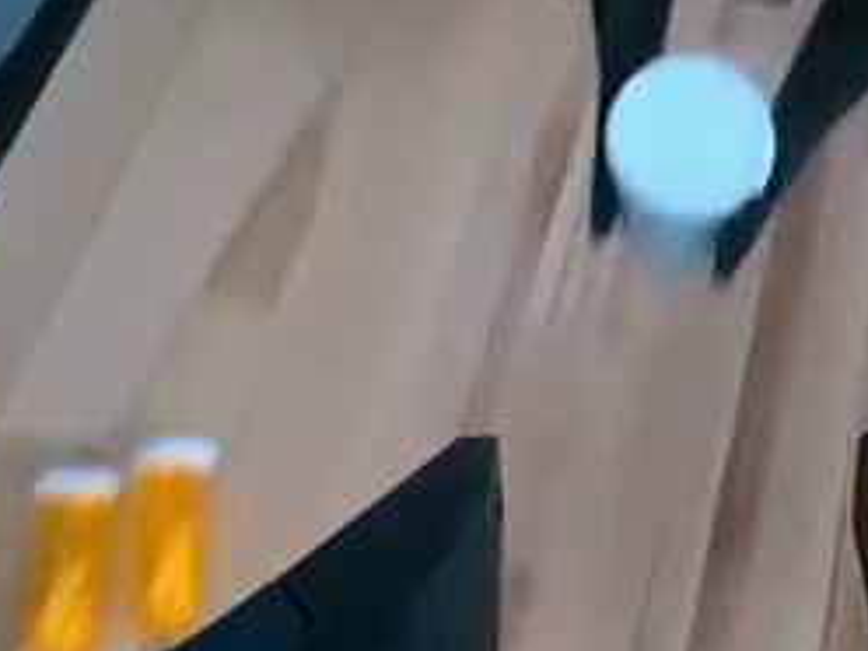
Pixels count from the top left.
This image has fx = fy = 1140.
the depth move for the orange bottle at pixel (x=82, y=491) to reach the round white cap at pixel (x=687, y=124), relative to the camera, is closer
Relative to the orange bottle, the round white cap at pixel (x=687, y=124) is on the right in the image.
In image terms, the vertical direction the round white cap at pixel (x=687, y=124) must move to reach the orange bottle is down.
